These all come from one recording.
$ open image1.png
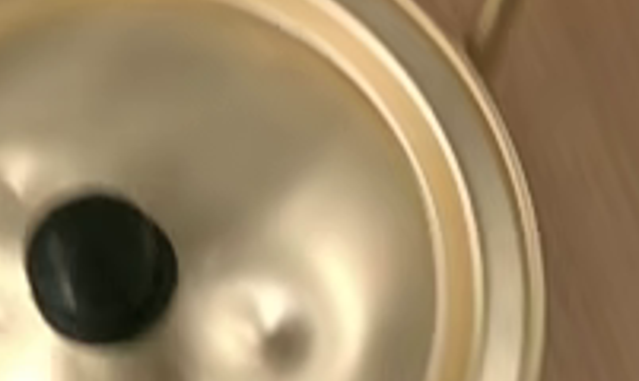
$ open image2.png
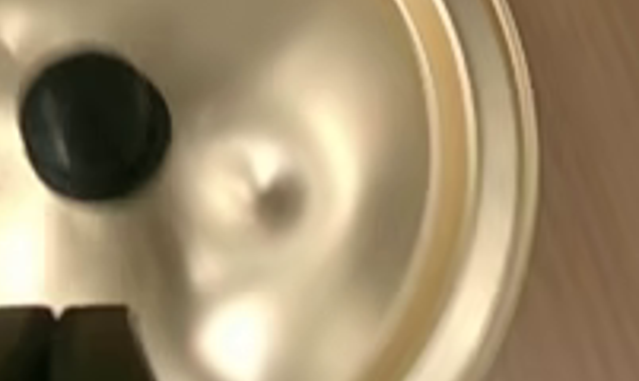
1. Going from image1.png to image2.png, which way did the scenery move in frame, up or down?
Up
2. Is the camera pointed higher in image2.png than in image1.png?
No
